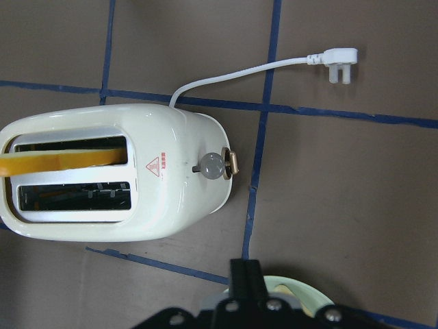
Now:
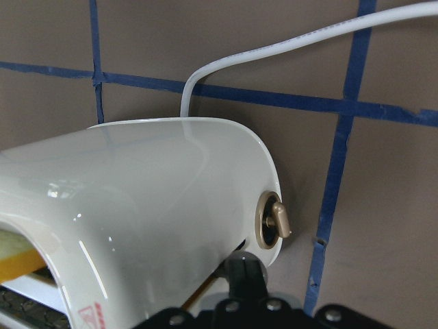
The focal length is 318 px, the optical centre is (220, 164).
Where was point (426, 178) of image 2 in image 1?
[303, 141]
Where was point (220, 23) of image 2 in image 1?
[196, 63]
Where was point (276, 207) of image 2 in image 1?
[231, 153]
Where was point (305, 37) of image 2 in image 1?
[243, 71]
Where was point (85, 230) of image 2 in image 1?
[157, 121]
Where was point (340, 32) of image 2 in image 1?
[260, 70]
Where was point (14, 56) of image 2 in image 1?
[26, 77]
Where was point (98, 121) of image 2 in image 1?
hidden
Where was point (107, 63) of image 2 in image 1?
[112, 83]
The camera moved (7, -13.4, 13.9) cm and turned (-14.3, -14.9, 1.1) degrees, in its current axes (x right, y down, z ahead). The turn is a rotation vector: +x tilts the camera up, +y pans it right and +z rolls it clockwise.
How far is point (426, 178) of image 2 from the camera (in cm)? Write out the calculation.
In image 1: (303, 141)
Lens distortion: small
With the camera's turn undone = (303, 141) rotated by (14.3, 14.9, -1.1) degrees = (407, 47)
Parallax in y = 47 - 178 = -131 px
Pixels from centre = 47 - 164 = -117 px
Depth = (focal length * move down - pixels from centre * move ahead) / parallax = (318 * (-13.4) - (-117) * 13.9) / (-131) = (-4261.2 - (-1626.3)) / (-131) = -2634.9 / (-131) = 20.1 cm
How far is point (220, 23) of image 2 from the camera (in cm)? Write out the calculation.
In image 1: (196, 63)
Lens distortion: small
With the camera's turn undone = (196, 63) rotated by (14.3, 14.9, -1.1) degrees = (279, -37)
Parallax in y = -37 - 23 = -60 px
Pixels from centre = -37 - 164 = -201 px
Depth = (focal length * move down - pixels from centre * move ahead) / parallax = (318 * (-13.4) - (-201) * 13.9) / (-60) = (-4261.2 - (-2793.9)) / (-60) = -1467.3 / (-60) = 24.5 cm
